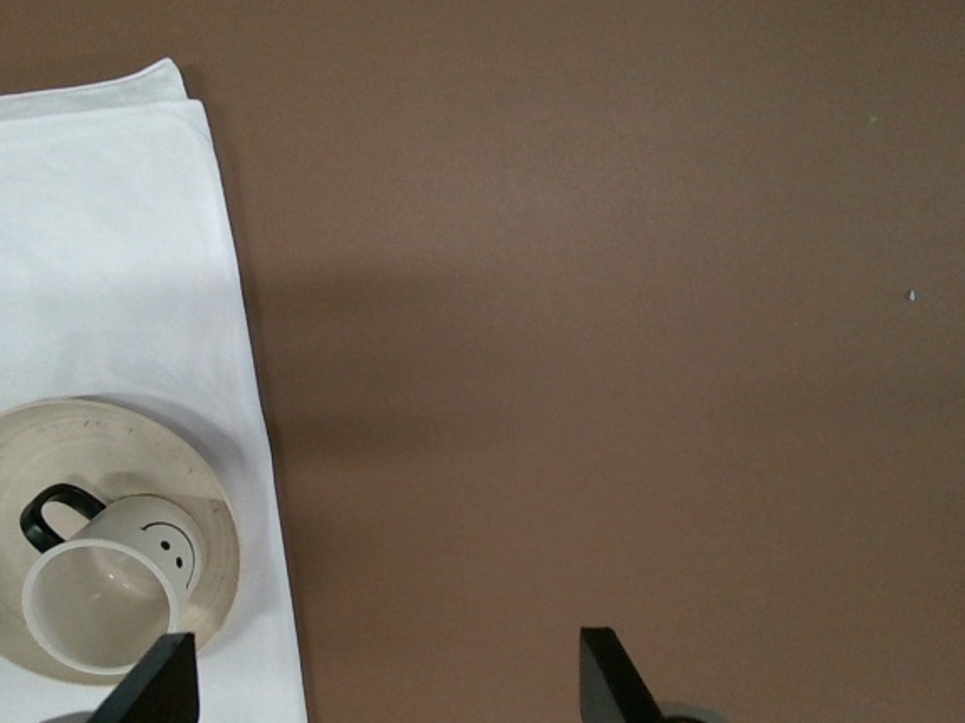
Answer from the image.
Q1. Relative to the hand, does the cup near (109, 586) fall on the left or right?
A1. For alignment with the cup near (109, 586), the direction of travel is left.

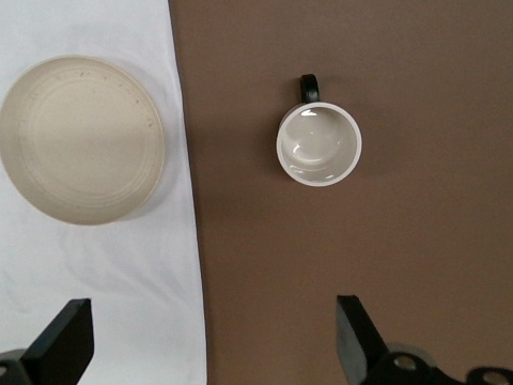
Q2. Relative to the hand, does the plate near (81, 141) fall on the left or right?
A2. For alignment with the plate near (81, 141), the direction of travel is left.

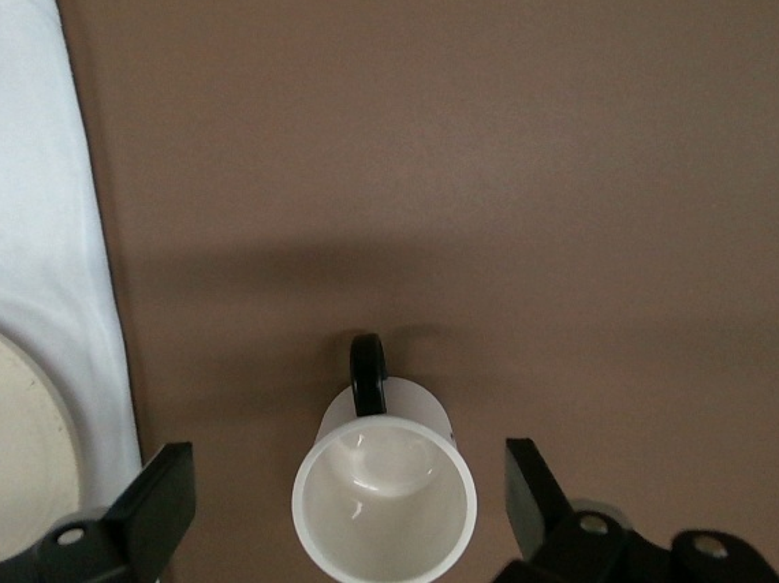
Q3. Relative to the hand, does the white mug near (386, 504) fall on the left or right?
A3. For alignment with the white mug near (386, 504), the direction of travel is right.

